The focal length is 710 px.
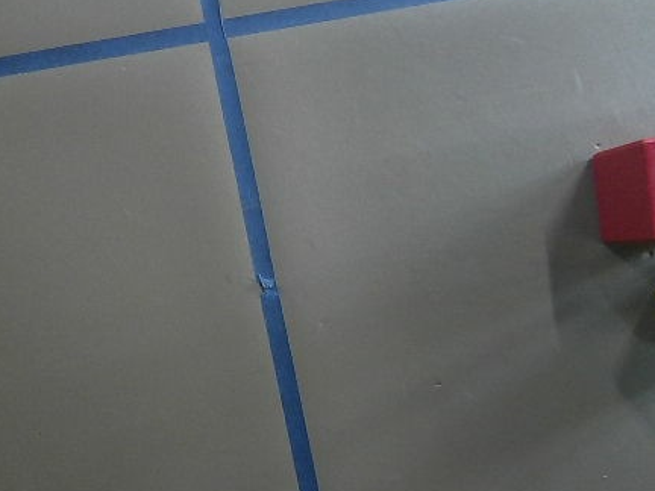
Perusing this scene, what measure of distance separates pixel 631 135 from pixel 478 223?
98 mm

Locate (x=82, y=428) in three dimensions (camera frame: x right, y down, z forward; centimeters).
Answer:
(-12.2, 9.1, 34.7)

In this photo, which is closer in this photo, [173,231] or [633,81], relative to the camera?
[173,231]

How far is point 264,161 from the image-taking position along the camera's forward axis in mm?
363

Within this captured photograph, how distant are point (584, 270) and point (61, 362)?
0.905ft

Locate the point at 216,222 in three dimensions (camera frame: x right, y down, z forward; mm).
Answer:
(-57, -12, 358)

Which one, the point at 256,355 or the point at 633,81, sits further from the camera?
the point at 633,81

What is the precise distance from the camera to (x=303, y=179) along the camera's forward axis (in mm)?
365

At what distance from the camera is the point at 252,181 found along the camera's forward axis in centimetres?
36.1

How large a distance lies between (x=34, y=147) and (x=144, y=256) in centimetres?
7.7

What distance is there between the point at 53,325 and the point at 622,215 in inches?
11.42

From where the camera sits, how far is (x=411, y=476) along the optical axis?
367 millimetres

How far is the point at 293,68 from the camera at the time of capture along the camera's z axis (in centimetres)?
36.6

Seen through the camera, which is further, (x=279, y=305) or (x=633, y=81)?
(x=633, y=81)

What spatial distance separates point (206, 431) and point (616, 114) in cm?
27.5

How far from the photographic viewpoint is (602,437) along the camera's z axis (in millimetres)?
380

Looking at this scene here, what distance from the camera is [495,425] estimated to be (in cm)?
37.3

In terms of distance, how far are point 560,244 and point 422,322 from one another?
86 millimetres

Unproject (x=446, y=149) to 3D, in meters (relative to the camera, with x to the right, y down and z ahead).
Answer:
(0.063, -0.051, 0.375)

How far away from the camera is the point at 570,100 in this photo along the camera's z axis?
384mm

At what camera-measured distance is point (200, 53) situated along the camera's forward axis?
14.17 inches
